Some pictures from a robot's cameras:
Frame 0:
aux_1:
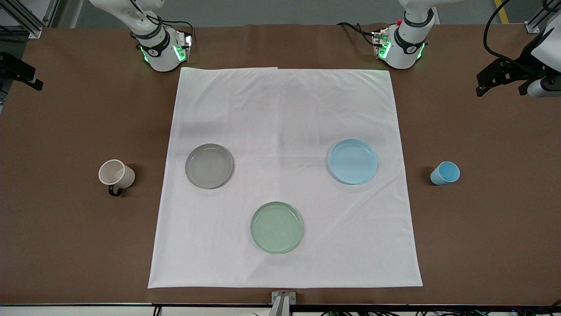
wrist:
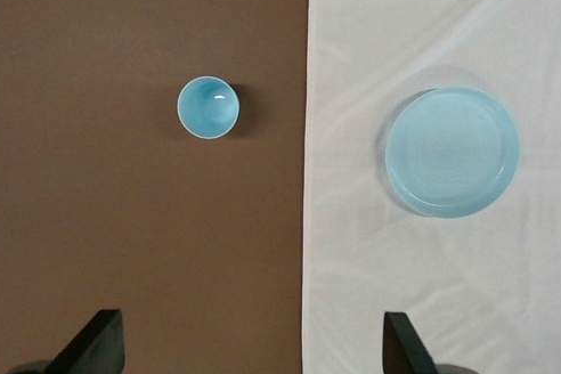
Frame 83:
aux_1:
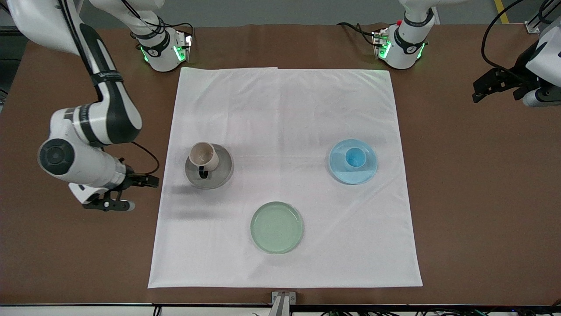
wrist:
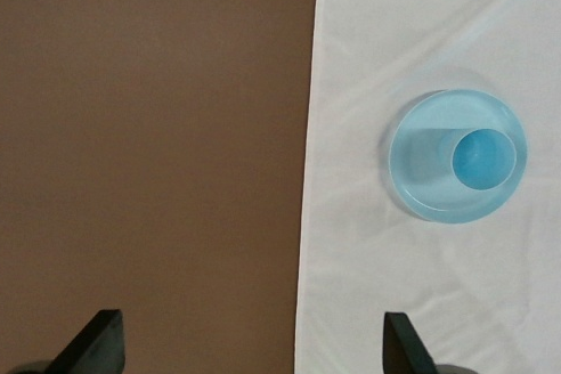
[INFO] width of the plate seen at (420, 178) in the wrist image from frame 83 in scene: 189 millimeters
